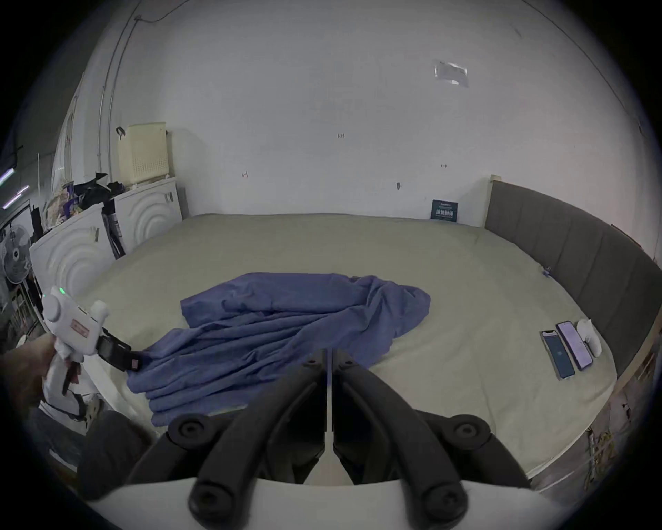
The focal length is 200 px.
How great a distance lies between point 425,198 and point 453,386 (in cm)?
105.8

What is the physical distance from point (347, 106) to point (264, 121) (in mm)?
508

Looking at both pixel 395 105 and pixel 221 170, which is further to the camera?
pixel 221 170

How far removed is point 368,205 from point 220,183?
3.391ft

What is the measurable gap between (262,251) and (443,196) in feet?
3.416

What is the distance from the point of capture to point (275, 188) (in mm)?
1146

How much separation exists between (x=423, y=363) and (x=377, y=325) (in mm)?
106

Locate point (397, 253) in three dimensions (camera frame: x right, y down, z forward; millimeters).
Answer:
(223, -39, 634)

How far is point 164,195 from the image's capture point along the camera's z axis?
0.999m

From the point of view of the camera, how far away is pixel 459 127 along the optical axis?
785 millimetres

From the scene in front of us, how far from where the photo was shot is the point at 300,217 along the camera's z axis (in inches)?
42.09

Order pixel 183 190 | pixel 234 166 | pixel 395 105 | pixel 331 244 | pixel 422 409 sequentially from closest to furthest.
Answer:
pixel 422 409 < pixel 331 244 < pixel 395 105 < pixel 234 166 < pixel 183 190

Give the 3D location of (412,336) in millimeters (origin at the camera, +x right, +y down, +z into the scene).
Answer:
(153, 133, 330)

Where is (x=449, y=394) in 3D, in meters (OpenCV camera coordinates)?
(0.180, 0.196, 0.221)

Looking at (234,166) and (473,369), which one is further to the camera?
(234,166)

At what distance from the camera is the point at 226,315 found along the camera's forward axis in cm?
33.8

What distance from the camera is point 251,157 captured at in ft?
3.497

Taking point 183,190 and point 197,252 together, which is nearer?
point 197,252

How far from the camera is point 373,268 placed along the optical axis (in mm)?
551

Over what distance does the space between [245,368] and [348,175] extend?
107.0 cm

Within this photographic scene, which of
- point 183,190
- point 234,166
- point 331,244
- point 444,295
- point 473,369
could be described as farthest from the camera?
point 183,190

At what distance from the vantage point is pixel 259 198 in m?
1.190

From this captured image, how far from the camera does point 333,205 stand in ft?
3.744
